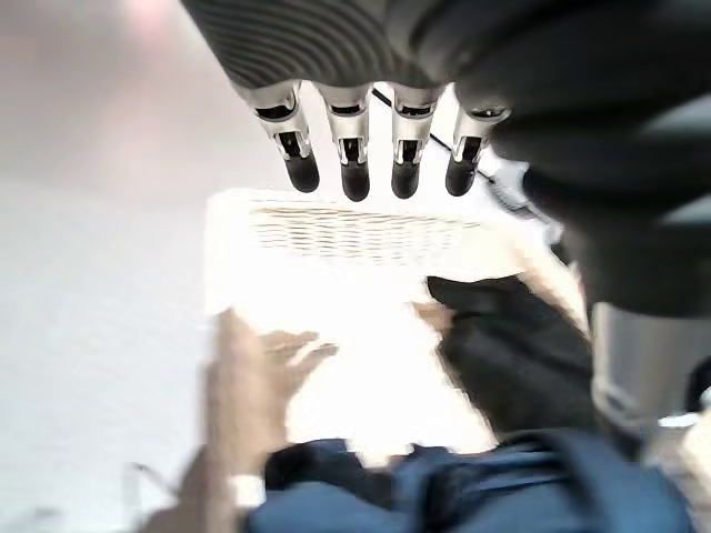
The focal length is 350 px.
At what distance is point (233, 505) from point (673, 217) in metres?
0.204

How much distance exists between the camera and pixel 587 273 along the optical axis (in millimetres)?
84

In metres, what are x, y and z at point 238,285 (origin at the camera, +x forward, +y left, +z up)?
(0.265, 0.095, 0.000)

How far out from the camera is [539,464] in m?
0.155

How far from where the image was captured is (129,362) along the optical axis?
34.5 centimetres

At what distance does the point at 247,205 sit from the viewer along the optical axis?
0.321 m

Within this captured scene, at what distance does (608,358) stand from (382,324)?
24.8cm

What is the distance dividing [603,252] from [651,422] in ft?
0.212

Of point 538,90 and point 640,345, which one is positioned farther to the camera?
point 640,345

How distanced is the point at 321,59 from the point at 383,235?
287mm

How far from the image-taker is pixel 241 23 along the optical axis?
0.231ft

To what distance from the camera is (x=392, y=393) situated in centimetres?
30.4

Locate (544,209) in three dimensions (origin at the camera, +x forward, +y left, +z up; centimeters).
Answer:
(7.6, -4.0, 1.7)

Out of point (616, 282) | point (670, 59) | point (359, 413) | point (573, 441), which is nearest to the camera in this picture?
point (670, 59)

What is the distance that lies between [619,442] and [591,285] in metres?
0.068

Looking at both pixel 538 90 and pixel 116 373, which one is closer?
pixel 538 90

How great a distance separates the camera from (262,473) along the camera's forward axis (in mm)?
191

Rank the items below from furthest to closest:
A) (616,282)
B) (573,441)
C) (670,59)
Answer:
(573,441), (616,282), (670,59)

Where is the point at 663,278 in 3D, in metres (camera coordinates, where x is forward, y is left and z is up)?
(0.072, -0.062, 0.002)

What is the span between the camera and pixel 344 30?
0.068 m

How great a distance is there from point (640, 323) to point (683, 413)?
0.129ft

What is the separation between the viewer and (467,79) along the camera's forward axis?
0.065 metres
